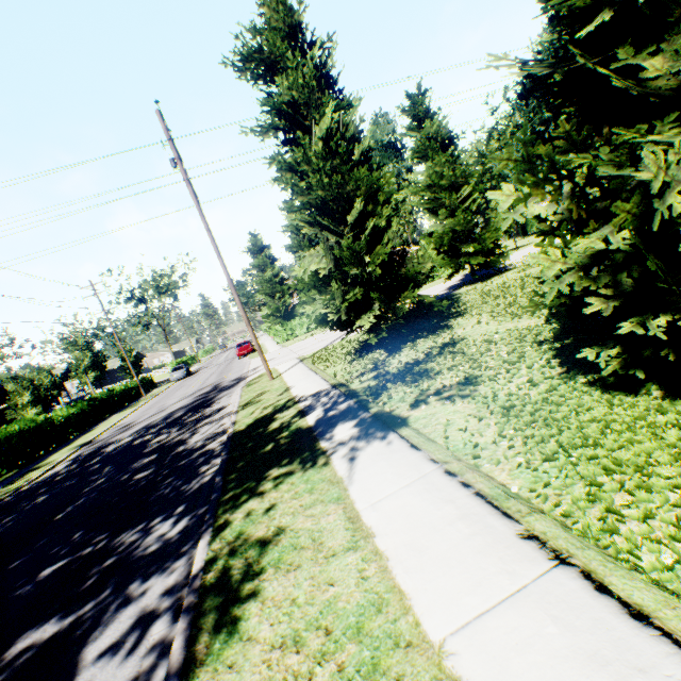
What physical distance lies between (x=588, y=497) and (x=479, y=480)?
1001 millimetres

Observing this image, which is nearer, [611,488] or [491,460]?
[611,488]

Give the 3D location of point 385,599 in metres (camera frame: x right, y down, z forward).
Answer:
(0.37, 2.13, 2.80)

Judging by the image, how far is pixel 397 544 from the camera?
131 inches

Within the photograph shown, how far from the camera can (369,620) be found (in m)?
2.68

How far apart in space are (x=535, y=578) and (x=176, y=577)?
417cm

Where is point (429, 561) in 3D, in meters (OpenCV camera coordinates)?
(0.79, 1.95, 3.01)

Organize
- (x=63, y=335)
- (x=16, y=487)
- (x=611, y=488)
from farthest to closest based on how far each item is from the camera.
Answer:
(x=63, y=335) → (x=16, y=487) → (x=611, y=488)

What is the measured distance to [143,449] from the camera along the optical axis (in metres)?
12.0

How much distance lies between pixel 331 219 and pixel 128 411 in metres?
24.0

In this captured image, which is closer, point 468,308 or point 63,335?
point 468,308

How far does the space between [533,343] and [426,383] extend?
2.47 m

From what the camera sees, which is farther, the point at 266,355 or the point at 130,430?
the point at 266,355

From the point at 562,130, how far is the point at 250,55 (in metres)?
11.0

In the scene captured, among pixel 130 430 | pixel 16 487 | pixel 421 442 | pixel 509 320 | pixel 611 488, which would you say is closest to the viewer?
pixel 611 488

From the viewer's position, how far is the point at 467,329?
11.1 meters

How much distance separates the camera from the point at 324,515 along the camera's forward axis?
4.21 metres

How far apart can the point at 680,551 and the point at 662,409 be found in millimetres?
2015

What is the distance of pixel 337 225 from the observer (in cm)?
1228

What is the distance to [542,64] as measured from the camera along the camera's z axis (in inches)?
147

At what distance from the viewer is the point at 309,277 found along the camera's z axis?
40.8 feet

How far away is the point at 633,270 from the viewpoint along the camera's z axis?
3441 millimetres

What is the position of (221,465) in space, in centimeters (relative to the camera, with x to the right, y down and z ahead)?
(-252, 266, 725)
